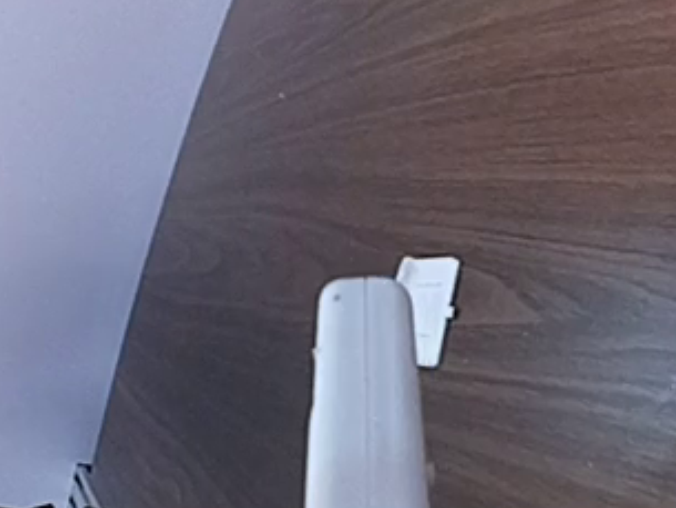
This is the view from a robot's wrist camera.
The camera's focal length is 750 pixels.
Ranking point (466, 440) and point (231, 256) by depth, the farther comes out as point (231, 256).
Behind point (386, 376), at a greater camera distance, sits point (666, 200), by 129 mm.
distance from point (298, 100) to point (231, 256) is roughly 129 mm
In terms of distance to the camera, between point (298, 100) and point (588, 322) the larger belongs to point (298, 100).
The image puts point (103, 371) at a depth of 856 mm.
The estimated distance from point (103, 371) to point (666, 200) is 747 mm.
The actual distance between point (466, 440) and point (386, 376) is close to 191 mm.
